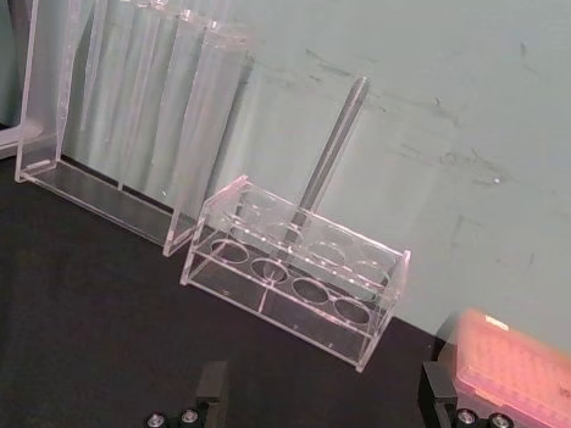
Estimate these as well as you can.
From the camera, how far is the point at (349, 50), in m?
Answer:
Estimated at 0.367 meters.
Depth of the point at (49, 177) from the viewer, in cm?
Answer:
It's roughly 42.8 centimeters from the lens.
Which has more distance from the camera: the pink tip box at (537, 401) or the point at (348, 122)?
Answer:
Probably the point at (348, 122).
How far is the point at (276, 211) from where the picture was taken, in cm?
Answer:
Looks like 43.0 centimeters.
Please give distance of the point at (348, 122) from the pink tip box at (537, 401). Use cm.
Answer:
It comes to 24.2 centimeters.
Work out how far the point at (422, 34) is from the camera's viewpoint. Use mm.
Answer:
Somewhere near 346 millimeters.
